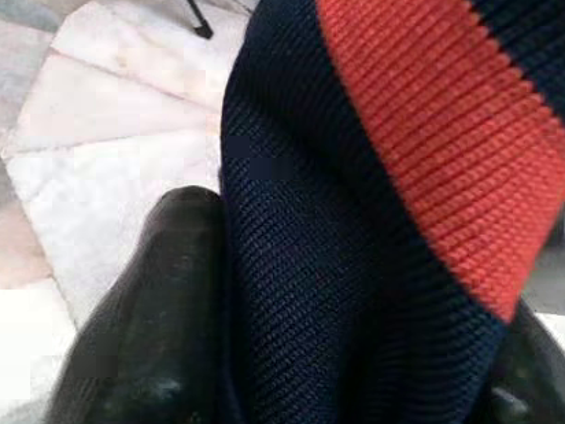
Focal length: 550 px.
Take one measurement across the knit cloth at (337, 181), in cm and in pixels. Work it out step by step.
Real size ≈ 4.1 cm
Opposite edges: (223, 123), (525, 278)
Apparent size = √((525 − 223)² + (278 − 123)²) = 339 px
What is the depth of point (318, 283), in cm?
6.5
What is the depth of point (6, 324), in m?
0.768
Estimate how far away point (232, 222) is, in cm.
7.1
